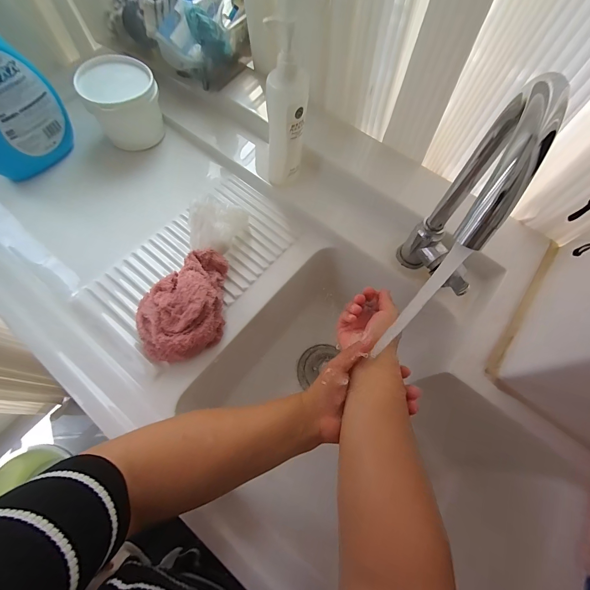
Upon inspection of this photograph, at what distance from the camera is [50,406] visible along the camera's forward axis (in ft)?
3.690

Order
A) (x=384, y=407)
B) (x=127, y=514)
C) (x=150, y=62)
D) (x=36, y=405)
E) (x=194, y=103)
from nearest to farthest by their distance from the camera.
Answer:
(x=127, y=514) < (x=384, y=407) < (x=150, y=62) < (x=194, y=103) < (x=36, y=405)

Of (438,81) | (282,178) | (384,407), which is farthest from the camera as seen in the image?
(282,178)

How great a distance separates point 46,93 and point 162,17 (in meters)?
0.235

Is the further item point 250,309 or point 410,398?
point 250,309

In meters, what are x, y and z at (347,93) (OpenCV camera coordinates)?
(0.088, -0.338, 0.507)

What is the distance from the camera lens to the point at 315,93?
563mm

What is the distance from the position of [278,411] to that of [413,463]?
0.138 meters

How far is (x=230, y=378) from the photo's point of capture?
54.1cm

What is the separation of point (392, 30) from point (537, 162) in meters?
0.339

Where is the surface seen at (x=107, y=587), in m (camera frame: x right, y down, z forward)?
(-0.135, 0.212, 0.219)

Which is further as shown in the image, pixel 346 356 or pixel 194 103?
pixel 194 103

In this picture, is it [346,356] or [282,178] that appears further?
[282,178]

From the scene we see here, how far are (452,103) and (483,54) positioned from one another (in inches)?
2.55

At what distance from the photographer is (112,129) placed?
520 mm

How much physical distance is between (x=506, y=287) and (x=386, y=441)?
0.979 feet

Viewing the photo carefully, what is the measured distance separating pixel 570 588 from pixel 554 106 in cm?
45.9

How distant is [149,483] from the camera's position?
0.258 m

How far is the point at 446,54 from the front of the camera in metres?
0.375

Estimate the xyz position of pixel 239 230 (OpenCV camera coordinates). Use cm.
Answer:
(-9.2, -10.7, 49.9)

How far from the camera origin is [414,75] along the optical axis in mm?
421

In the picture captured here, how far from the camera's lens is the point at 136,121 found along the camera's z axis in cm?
52.3

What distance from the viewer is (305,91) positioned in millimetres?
415
